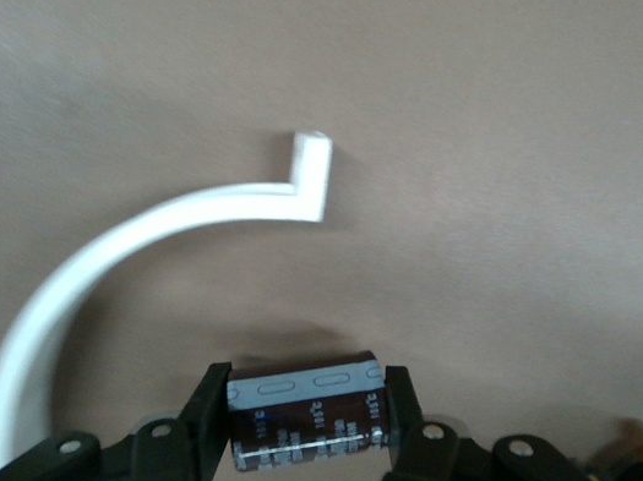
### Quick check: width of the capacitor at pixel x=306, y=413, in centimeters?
~2.5 cm

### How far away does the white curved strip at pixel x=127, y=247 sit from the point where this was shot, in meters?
~0.127 m

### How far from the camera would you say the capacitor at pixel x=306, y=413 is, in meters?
~0.132 m

